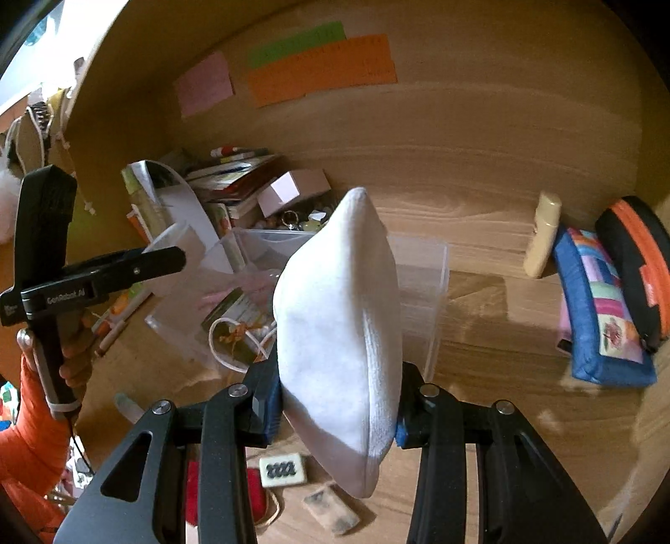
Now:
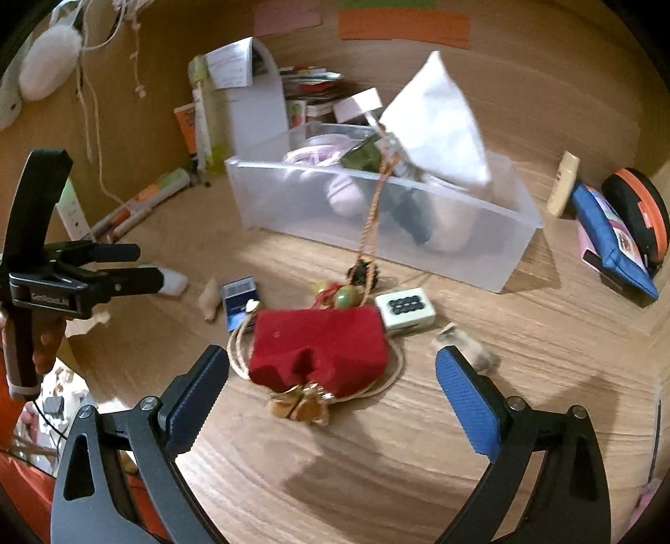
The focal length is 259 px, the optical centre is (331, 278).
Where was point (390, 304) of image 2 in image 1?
[267, 468]
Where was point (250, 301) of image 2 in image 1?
hidden
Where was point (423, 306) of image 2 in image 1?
[295, 472]
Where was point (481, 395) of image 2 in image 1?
on the gripper
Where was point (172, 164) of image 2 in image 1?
hidden
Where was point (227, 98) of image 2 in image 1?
[164, 203]
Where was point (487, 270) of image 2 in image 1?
hidden
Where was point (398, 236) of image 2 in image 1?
hidden
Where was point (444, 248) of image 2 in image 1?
hidden
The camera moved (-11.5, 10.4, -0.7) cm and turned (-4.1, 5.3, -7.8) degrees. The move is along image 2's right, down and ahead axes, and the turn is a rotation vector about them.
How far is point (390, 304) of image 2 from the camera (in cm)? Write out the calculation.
Match in image 1: (267, 468)
Lens distortion: too large to triangulate
Depth ≈ 15.9 cm
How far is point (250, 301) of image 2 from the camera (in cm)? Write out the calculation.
Match in image 1: hidden, so can't triangulate
Depth ≈ 17.0 cm
